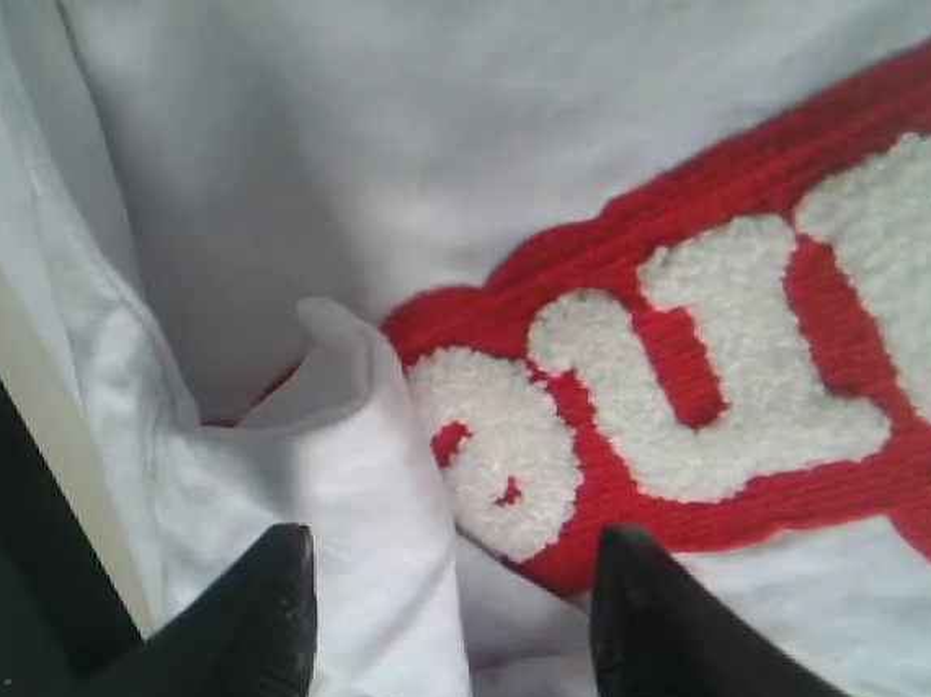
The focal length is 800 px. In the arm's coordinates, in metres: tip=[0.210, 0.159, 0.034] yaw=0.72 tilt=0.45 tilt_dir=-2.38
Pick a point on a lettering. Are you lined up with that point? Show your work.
Lettering: at (701, 376)
Spot straight below the gripper: (554, 442)
Error right in the picture ≈ 0.026 m
Error up in the picture ≈ 0.019 m
Picture right, in the arm's axes = (cos(yaw), sin(yaw)) = (cos(0.72), sin(0.72)) = (0.752, 0.659)
Picture up, in the arm's axes = (-sin(yaw), cos(yaw)) = (-0.659, 0.752)
Move = error right × picture right + error up × picture up = 0.026 × (0.752, 0.659) + 0.019 × (-0.659, 0.752) = (0.007, 0.031) m
Target = tip + move = (0.210, 0.159) + (0.007, 0.031) = (0.217, 0.190) m
Distance to move = √(0.007² + 0.031²) = 0.032 m
Lined up (within 0.02 m)? 0.032 ≥ 0.02, so no
